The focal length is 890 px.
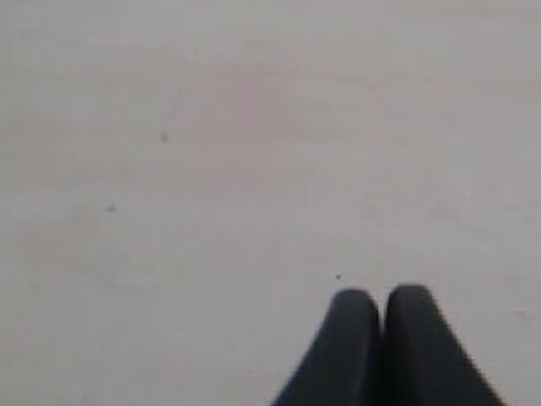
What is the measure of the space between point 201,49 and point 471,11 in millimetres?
168

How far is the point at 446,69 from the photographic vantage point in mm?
489

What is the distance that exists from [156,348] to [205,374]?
0.90 inches

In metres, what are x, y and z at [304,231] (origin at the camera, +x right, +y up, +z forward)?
(0.015, -0.012, 0.395)

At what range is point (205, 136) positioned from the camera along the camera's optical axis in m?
0.450

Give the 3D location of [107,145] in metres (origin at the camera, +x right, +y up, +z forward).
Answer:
(-0.078, 0.028, 0.448)

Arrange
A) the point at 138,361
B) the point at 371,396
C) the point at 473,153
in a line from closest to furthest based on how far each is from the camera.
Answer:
1. the point at 371,396
2. the point at 138,361
3. the point at 473,153

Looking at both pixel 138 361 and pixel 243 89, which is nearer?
pixel 138 361

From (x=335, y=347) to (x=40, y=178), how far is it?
35.1 centimetres

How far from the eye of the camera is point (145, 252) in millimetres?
391

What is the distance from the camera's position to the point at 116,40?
1.716ft

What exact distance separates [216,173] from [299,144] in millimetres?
44

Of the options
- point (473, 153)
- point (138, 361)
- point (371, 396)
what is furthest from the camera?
point (473, 153)

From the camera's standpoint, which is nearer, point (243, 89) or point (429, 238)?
point (429, 238)

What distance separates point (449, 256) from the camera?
37.9 centimetres

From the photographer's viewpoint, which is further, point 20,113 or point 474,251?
point 20,113

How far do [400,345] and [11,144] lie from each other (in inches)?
15.02

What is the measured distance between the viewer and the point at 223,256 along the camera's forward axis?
0.386 meters

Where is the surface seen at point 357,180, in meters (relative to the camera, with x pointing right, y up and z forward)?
(0.041, 0.010, 0.420)

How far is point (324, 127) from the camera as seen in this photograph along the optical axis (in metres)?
0.451

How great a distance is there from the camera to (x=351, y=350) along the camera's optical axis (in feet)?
0.323

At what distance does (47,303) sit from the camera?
372mm

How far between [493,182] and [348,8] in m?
0.181
